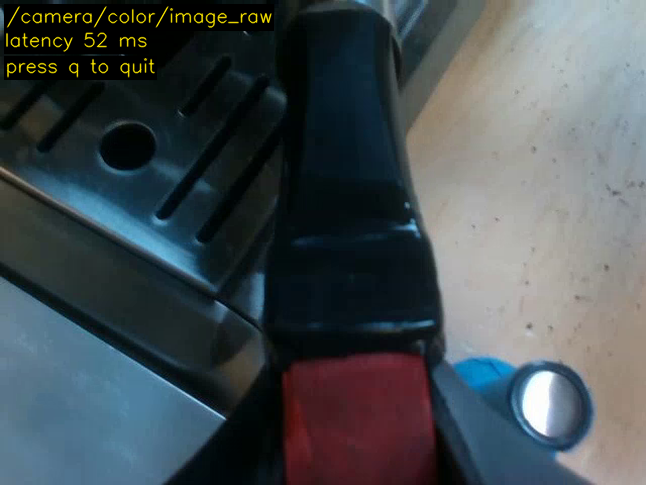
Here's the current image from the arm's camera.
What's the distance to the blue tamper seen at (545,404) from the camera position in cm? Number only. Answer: 17.4
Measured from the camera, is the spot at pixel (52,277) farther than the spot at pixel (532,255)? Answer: no
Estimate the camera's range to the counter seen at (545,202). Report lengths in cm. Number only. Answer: 27.2
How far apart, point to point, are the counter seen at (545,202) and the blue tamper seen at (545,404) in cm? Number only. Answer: 12.3
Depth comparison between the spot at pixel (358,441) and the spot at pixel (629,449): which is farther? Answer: spot at pixel (629,449)
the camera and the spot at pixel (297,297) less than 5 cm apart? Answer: no
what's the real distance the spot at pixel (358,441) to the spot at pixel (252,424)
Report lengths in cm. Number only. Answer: 1.6
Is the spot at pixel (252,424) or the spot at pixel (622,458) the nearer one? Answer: spot at pixel (252,424)
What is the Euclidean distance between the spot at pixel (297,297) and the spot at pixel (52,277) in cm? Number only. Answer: 13.5
